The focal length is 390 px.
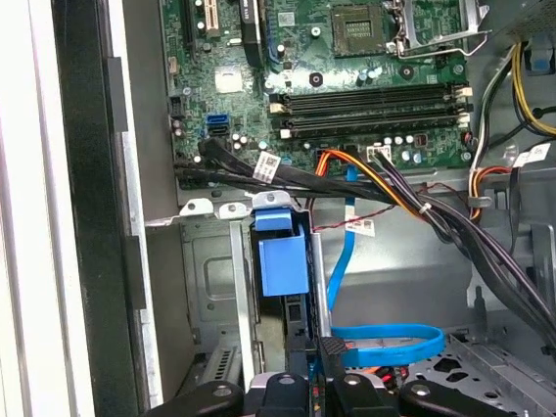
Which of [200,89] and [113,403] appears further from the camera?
[200,89]

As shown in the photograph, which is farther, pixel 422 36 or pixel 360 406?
pixel 422 36

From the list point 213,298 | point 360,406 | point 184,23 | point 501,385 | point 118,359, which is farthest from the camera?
point 213,298

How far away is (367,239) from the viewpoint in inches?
13.22

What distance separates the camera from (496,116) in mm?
323

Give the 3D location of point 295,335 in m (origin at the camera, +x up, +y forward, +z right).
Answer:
(-0.060, 0.183, 0.008)

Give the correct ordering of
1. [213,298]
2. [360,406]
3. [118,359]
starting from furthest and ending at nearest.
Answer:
[213,298]
[118,359]
[360,406]

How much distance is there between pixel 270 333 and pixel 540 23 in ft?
0.926

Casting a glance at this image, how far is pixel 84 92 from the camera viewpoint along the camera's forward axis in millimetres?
159

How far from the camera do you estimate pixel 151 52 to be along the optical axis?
27.5 centimetres

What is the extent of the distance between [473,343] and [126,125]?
12.38 inches

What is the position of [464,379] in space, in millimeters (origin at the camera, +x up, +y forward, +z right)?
(-119, 265, 130)

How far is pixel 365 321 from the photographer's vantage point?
0.338m

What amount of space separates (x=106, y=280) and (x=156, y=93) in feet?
0.531

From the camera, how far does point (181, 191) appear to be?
0.321 m

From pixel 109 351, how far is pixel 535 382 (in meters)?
0.262

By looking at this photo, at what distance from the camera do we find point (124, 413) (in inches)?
6.40

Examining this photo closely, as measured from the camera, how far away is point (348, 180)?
280 mm

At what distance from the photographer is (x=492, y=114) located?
1.058ft

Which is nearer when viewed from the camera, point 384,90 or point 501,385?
point 501,385

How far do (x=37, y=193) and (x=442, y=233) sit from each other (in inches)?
9.23

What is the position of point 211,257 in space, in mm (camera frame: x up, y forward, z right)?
(-42, 333, -56)

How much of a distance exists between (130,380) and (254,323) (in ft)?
0.189
